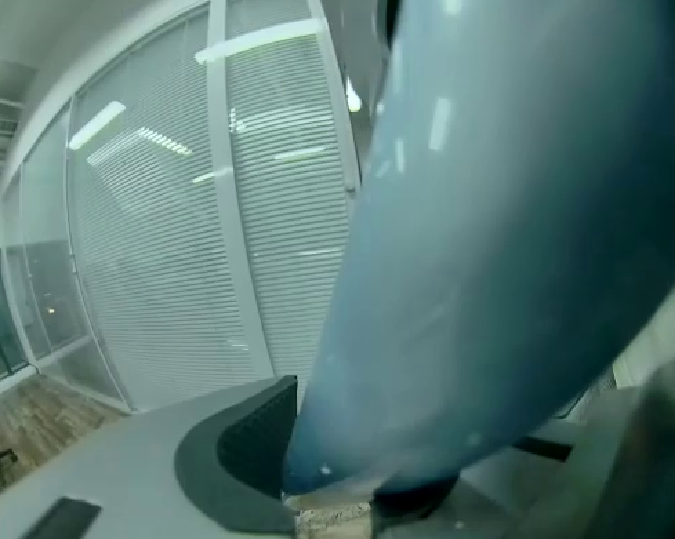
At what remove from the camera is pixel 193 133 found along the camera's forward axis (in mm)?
644

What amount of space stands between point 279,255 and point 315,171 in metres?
0.331

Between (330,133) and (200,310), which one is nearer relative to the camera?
(330,133)

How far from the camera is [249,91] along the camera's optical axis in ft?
2.045

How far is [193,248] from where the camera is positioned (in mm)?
733

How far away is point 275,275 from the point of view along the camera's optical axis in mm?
760

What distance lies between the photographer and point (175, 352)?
82.8 centimetres

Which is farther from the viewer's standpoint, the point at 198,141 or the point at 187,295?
the point at 187,295

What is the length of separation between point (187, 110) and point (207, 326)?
0.962m

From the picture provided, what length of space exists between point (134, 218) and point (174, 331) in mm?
592

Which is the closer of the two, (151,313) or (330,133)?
(330,133)

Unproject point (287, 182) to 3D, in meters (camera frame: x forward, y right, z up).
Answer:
(0.699, -0.172, 0.314)

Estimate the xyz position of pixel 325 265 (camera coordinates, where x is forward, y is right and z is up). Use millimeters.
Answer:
(757, -45, 15)

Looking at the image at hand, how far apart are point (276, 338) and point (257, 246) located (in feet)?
1.272

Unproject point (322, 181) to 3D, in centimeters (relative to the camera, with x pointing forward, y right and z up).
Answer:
(70.3, -4.9, 31.2)

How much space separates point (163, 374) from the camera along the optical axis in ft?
2.823

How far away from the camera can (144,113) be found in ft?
1.998

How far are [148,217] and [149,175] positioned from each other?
0.634 ft

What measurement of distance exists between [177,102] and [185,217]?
1.787 feet

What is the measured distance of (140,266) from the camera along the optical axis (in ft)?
2.450

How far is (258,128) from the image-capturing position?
65.7 centimetres
